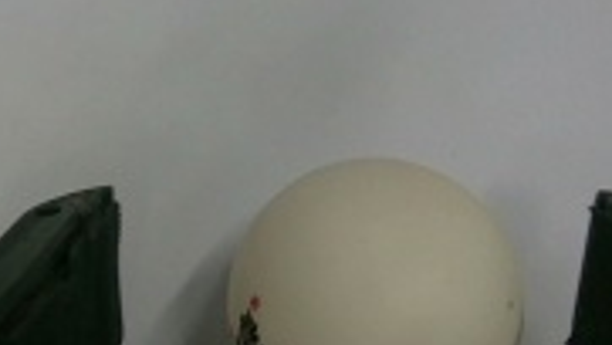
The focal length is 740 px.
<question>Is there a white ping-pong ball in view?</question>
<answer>yes</answer>
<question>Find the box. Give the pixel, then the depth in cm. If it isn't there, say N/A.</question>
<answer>N/A</answer>
